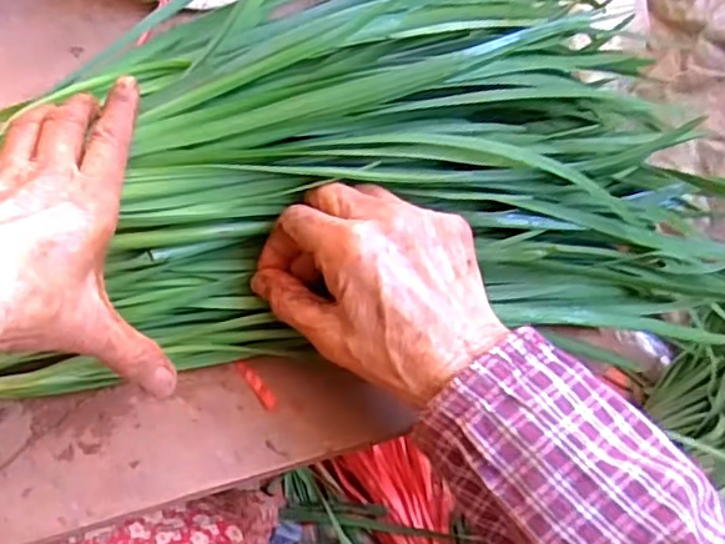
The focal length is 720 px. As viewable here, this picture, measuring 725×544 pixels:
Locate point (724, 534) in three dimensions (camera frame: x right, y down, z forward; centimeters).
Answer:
(13.3, 9.8, 28.3)

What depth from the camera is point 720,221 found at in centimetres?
81.4

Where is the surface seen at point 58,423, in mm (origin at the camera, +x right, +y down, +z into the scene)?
(-154, 77, 348)

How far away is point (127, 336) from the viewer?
12.00 inches

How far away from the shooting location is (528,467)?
283mm

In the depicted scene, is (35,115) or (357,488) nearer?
(35,115)

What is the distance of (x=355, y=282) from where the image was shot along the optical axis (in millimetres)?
309

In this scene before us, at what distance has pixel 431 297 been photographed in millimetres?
308

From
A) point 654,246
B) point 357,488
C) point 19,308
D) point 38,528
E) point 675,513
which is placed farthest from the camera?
point 357,488

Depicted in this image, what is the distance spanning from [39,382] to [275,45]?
0.212 meters

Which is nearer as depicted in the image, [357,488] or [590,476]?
[590,476]

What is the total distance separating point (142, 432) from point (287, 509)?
0.389 m

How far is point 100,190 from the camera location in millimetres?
300

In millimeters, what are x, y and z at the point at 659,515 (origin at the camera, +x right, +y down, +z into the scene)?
(106, 88, 273)

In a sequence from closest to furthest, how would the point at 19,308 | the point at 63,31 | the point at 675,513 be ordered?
the point at 19,308
the point at 675,513
the point at 63,31

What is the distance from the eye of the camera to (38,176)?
290mm

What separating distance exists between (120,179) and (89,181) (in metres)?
0.017

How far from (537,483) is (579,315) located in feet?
0.507

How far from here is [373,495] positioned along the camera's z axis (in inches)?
27.32

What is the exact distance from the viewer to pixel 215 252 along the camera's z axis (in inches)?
14.13

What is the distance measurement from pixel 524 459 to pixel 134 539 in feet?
0.640

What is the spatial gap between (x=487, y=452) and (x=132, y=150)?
20.7 centimetres

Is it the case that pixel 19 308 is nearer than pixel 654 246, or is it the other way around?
pixel 19 308
